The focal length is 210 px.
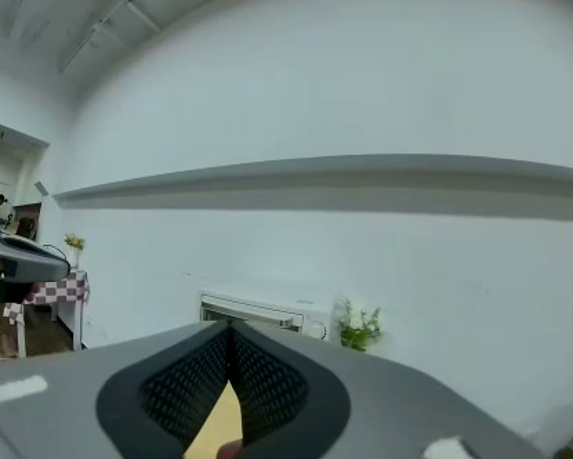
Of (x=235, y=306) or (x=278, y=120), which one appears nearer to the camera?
(x=235, y=306)

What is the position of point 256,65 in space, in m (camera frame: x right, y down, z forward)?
(-0.105, -0.779, 0.836)

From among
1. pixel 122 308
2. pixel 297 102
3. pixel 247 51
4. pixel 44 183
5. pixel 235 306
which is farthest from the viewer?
pixel 44 183

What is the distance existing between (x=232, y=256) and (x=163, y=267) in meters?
0.458

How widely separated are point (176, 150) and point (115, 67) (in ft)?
6.338

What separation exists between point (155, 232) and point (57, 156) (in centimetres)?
226.2

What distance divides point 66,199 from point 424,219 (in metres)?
3.153

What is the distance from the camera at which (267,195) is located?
0.909 m

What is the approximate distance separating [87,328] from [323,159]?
2167mm

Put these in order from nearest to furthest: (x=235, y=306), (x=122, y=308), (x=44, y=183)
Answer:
(x=235, y=306) → (x=122, y=308) → (x=44, y=183)

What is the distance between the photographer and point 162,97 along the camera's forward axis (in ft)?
3.322

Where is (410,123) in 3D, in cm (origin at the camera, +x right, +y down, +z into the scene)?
(42.7, -33.7, 63.4)

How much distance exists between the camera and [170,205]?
105.8 cm

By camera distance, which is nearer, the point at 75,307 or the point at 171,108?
the point at 171,108

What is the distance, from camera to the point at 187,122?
0.908 meters

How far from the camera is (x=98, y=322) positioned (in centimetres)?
114.8

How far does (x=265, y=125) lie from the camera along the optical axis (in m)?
0.776

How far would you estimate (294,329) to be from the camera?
0.539 meters

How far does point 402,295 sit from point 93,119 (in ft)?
8.883

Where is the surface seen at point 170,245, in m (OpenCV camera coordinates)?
(-0.629, 0.093, 1.025)

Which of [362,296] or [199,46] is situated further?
[199,46]

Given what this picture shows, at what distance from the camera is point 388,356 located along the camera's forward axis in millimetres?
704

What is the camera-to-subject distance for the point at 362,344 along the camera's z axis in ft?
2.265
